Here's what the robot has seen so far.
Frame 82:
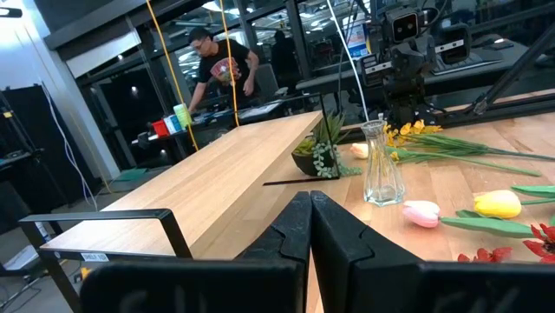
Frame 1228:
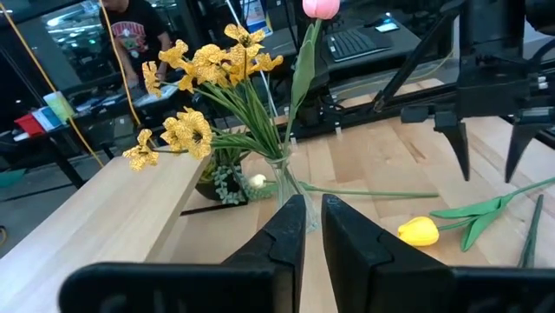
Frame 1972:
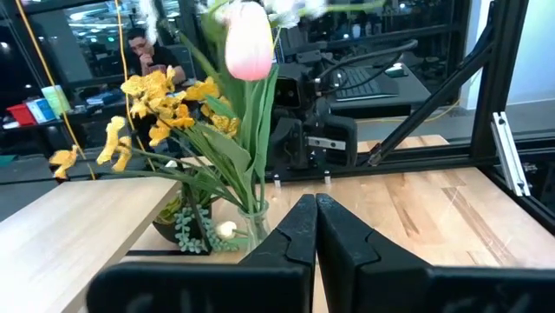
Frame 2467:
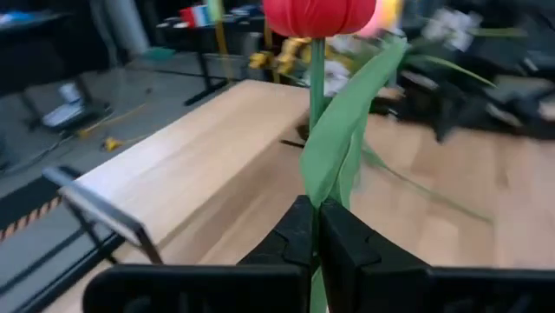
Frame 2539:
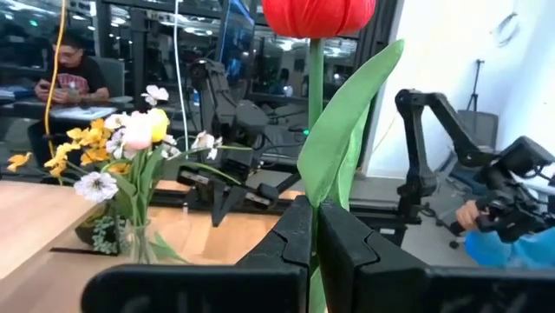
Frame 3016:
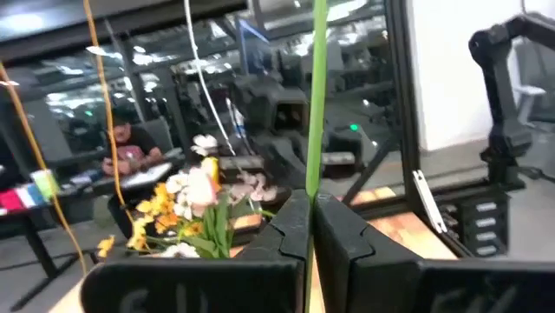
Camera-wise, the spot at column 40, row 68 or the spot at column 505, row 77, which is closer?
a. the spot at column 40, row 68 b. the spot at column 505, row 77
b.

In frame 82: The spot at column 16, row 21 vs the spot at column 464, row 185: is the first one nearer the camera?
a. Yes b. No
b.

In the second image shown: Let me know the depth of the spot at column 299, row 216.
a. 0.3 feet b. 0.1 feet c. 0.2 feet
a.

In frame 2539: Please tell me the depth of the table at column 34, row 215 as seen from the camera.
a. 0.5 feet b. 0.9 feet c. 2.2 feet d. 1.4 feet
d.

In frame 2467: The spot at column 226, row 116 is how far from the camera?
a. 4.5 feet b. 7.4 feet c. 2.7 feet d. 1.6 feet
d.

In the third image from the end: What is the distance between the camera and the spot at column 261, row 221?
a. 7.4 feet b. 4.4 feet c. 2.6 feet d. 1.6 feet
d.

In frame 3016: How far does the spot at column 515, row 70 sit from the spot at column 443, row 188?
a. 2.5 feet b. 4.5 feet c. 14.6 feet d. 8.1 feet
d.

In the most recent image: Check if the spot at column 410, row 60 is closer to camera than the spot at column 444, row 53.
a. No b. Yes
b.

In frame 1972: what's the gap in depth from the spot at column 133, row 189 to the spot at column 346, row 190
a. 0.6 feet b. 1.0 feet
a.

